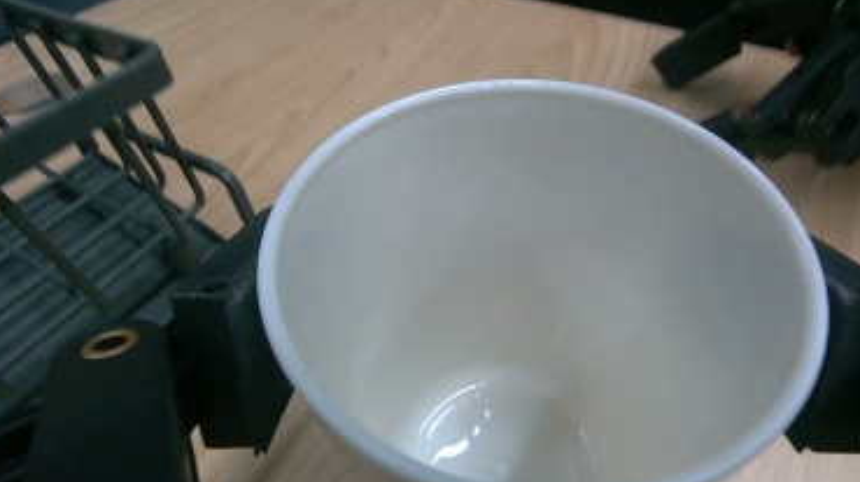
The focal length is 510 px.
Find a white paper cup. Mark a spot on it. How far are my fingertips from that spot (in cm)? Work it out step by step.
Where the fingertips would meet: pixel (509, 245), depth ≈ 11.4 cm
White paper cup: pixel (544, 296), depth ≈ 11.7 cm
Ahead = object depth - fingertip depth = 11.7 - 11.4 = 0.3 cm
Right of the fingertips ≈ 0.8 cm
Down from the fingertips ≈ 1.2 cm
Total distance = sqrt(ahead^2 + right^2 + down^2) = sqrt(0.3^2 + 0.8^2 + 1.2^2) = 1.5 cm
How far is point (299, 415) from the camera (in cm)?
16.3
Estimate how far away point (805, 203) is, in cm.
21.9
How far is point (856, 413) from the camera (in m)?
0.069
